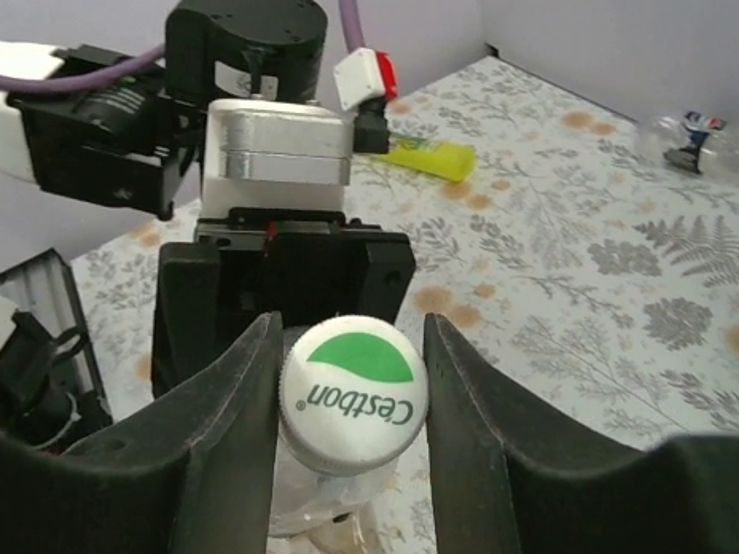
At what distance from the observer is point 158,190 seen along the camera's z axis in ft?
1.041

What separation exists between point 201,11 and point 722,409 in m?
0.483

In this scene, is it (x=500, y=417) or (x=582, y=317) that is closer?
(x=500, y=417)

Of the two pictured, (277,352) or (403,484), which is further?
(403,484)

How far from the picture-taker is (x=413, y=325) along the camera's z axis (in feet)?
2.076

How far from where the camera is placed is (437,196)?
768 mm

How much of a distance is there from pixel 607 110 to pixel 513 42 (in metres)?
0.217

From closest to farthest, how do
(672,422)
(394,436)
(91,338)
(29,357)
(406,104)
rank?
(394,436) < (672,422) < (29,357) < (91,338) < (406,104)

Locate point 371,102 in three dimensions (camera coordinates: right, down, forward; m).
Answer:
(0.001, -0.063, 0.224)

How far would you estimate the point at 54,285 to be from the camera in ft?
2.646

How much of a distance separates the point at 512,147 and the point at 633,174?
0.156m

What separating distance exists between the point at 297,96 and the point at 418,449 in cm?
34.9

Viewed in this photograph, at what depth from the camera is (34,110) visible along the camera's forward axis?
0.299m

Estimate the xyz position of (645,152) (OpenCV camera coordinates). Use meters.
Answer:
(0.330, -0.150, 0.742)

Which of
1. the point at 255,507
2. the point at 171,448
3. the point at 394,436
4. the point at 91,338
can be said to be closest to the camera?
the point at 171,448

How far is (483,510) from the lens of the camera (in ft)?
0.244

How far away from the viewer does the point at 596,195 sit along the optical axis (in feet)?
2.333

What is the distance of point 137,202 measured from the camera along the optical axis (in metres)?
0.326

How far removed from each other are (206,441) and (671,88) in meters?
0.810

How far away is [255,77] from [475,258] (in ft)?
1.470

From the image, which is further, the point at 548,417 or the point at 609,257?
the point at 609,257

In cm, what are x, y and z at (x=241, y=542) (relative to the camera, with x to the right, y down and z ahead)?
(-1.8, 3.7, 9.0)

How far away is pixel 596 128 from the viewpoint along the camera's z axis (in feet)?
2.618
